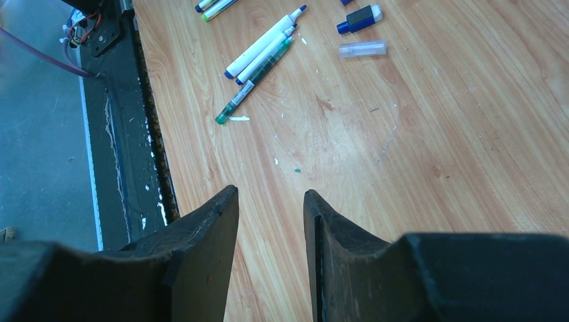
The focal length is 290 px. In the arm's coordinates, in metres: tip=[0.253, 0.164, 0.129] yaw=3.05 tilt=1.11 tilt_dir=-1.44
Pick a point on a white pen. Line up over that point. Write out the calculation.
White pen: pixel (283, 35)
Spot straight below the gripper: (330, 202)
Offset right in the image: about -0.041 m
Offset up in the image: about 0.170 m
Image right, in the arm's axes = (cos(yaw), sin(yaw)) = (cos(3.05), sin(3.05)) = (-0.996, 0.091)
Image up, in the arm's axes = (-sin(yaw), cos(yaw)) = (-0.091, -0.996)
Move = offset right * image right + offset up * image up = -0.041 * (-0.996, 0.091) + 0.170 * (-0.091, -0.996) = (0.025, -0.173) m
New position = tip + move = (0.253, 0.164) + (0.025, -0.173) = (0.278, -0.009) m
Distance to move = sqrt(0.025^2 + (-0.173)^2) = 0.175 m
Already lined up (within 0.02 m)? 0.175 >= 0.02, so no
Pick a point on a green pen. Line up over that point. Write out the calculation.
Green pen: pixel (262, 72)
Spot straight below the gripper: (330, 202)
Offset right in the image: about -0.067 m
Offset up in the image: about 0.136 m
Image right, in the arm's axes = (cos(yaw), sin(yaw)) = (cos(3.05), sin(3.05)) = (-0.996, 0.091)
Image up, in the arm's axes = (-sin(yaw), cos(yaw)) = (-0.091, -0.996)
Move = offset right * image right + offset up * image up = -0.067 * (-0.996, 0.091) + 0.136 * (-0.091, -0.996) = (0.054, -0.142) m
New position = tip + move = (0.253, 0.164) + (0.054, -0.142) = (0.307, 0.022) m
Distance to move = sqrt(0.054^2 + (-0.142)^2) = 0.152 m
Already lined up (within 0.02 m)? 0.152 >= 0.02, so no
